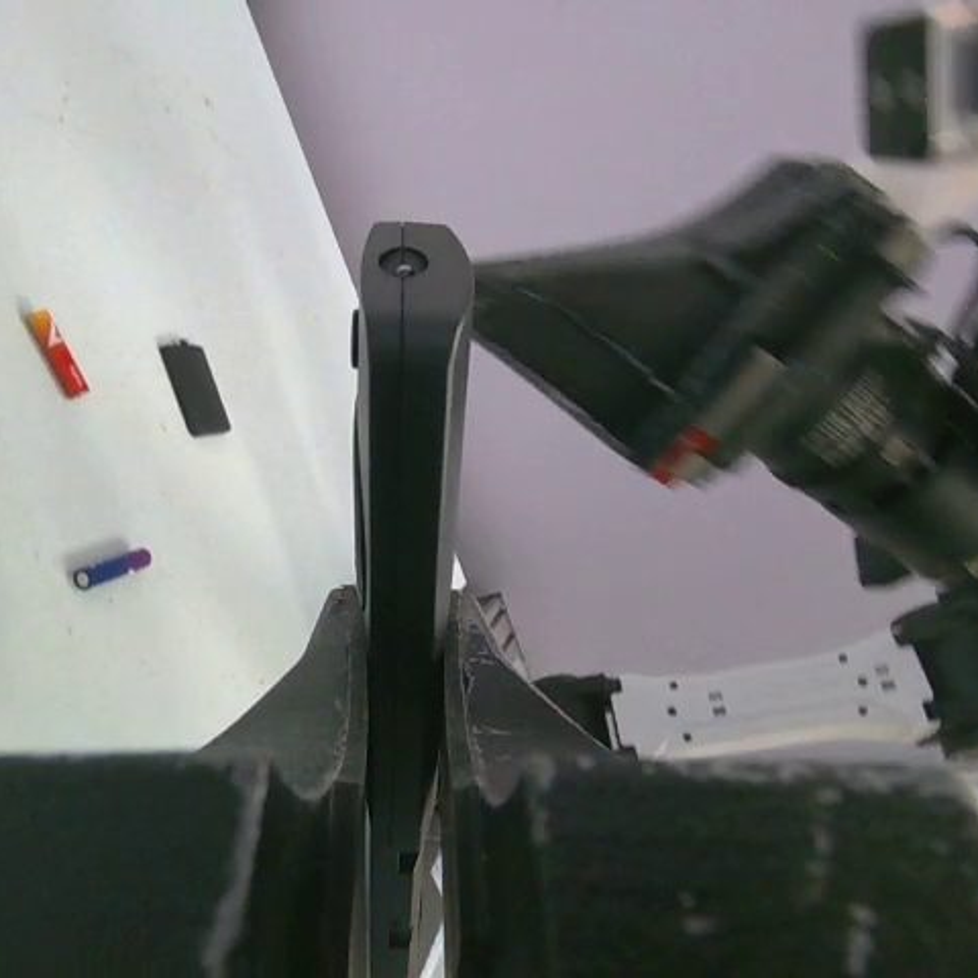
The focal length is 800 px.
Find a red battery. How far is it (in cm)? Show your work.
Pixel: (43, 327)
Edges: (34, 311), (78, 394)
Size in the image = √((78 - 34)² + (394 - 311)²) = 94 px
Physical size ≈ 4.3 cm
Depth = focal length × physical size / size in the image = 800 × 4.3 / 94 = 36.6 cm
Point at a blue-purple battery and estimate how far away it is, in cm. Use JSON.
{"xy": [94, 575], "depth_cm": 35.4}
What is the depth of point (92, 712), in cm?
33.8
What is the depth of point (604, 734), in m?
0.519
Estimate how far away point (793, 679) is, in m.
0.515
